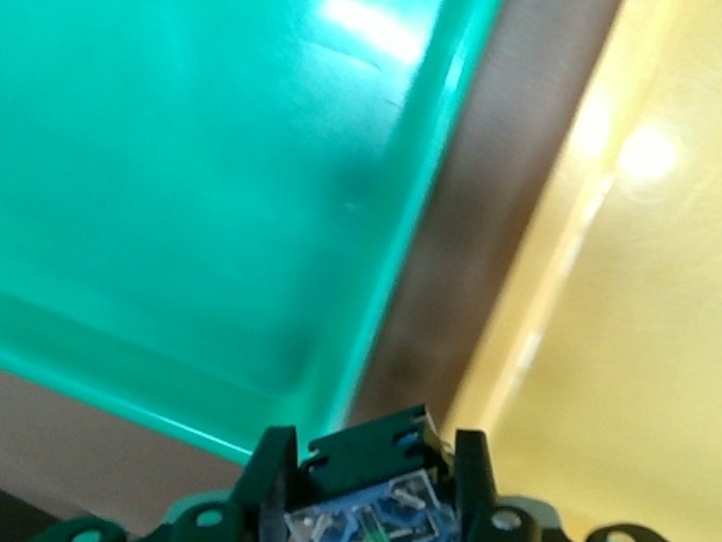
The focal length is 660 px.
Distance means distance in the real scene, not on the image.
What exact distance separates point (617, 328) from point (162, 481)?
0.214m

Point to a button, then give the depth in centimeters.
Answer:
(372, 507), 14.3 centimeters

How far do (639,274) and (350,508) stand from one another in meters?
0.168

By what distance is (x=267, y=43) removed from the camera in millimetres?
261

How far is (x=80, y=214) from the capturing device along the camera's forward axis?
29.0 centimetres

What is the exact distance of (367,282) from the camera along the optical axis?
263mm

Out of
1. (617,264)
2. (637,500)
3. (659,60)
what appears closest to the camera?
(659,60)

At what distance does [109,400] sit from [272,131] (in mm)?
128

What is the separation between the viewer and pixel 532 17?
0.242 m

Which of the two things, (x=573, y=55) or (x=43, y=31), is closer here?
(x=573, y=55)

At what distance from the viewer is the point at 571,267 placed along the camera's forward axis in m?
0.261

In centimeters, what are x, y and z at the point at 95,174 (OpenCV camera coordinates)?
(-11.1, -4.1, 28.5)

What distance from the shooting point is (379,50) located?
0.833ft

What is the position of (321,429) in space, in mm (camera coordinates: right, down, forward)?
(-15, 64, 274)

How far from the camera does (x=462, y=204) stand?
0.263 metres

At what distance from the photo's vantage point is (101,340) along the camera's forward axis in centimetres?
29.7

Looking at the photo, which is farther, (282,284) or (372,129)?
(282,284)

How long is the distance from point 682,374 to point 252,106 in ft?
0.682
